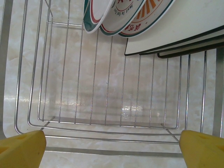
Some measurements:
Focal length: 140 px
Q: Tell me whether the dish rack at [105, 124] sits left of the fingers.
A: yep
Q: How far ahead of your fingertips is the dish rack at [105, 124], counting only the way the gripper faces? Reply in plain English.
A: Projected onto the approach axis, the distance from the fingertips to the dish rack at [105, 124] comes to 15.9 cm.
